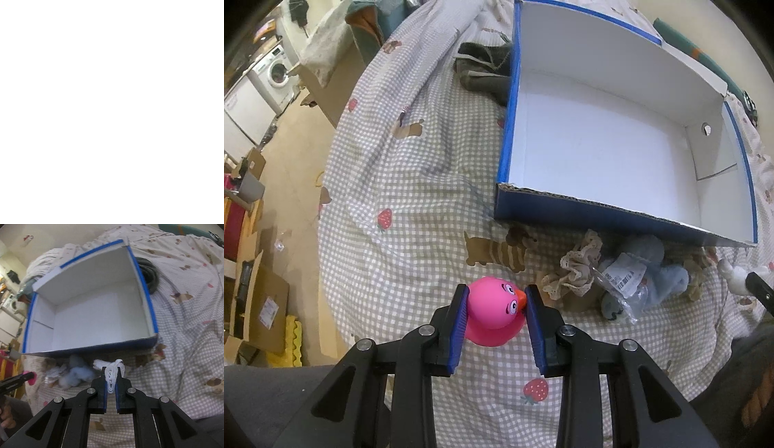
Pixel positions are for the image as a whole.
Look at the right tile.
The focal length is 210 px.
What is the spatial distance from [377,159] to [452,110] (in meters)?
0.12

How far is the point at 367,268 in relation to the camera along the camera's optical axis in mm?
190

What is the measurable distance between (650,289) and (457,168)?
244 millimetres

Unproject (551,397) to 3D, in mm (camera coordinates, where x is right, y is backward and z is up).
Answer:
(48, -140, -142)

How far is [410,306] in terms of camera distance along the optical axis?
177 mm

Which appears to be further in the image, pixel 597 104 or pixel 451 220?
pixel 597 104

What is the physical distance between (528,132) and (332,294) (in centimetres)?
30.5

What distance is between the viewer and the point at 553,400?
140 mm

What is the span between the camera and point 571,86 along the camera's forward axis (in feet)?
0.78

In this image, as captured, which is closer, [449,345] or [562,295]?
[449,345]

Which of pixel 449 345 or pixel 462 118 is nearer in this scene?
pixel 449 345

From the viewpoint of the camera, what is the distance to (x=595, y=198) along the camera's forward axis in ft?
0.72

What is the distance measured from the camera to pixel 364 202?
222mm

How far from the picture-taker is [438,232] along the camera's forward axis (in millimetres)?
203

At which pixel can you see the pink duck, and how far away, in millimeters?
[493, 314], 102 millimeters

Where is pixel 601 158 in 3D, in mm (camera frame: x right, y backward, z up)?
(129, -227, 93)

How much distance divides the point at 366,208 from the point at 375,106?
15.7cm

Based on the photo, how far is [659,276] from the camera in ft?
0.52
